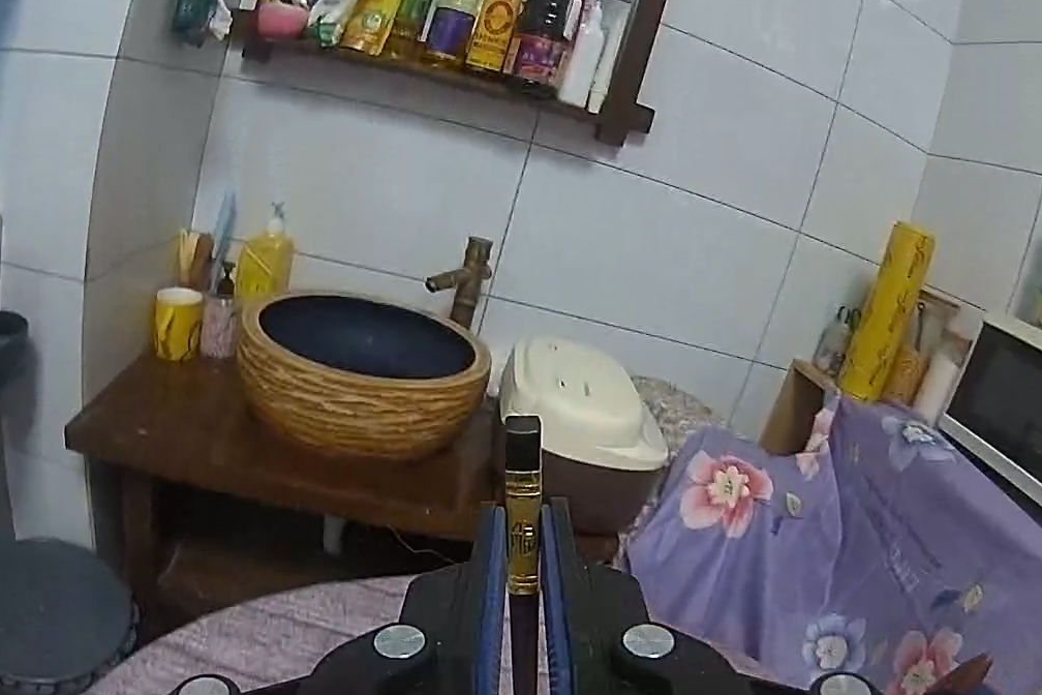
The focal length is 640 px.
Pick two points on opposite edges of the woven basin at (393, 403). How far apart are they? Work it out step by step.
True span ≈ 34.6 cm
Edge pixels: (237, 359), (482, 395)
Span in pixels = √((482 - 237)² + (395 - 359)²) = 248 px
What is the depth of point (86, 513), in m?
0.806
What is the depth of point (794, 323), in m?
1.310
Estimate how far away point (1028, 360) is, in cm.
80.6
